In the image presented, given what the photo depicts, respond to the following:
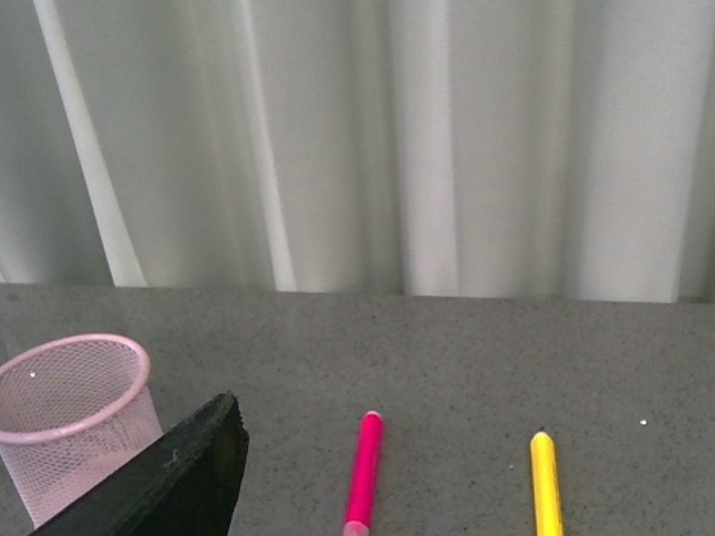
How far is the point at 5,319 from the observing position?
0.681 meters

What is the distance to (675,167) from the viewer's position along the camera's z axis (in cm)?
54.9

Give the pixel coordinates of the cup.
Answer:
(66, 418)

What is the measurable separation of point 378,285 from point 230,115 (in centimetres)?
21.1

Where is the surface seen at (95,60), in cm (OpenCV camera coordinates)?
(-20.5, -16.4, 58.0)

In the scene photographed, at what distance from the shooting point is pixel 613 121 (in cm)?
55.3

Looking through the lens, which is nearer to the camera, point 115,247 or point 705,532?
point 705,532

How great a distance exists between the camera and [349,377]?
55.7 cm

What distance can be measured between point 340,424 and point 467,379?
10.6 centimetres

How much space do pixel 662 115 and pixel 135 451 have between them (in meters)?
0.446

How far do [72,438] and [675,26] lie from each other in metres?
0.477

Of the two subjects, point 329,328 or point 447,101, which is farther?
point 329,328

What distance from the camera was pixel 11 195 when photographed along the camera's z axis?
697 mm

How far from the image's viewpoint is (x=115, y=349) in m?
0.439

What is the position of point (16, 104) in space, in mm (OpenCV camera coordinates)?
(-303, -146, 663)

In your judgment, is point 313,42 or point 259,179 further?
point 259,179

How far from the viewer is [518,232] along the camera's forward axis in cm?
63.4

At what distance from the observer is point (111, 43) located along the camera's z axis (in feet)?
1.910
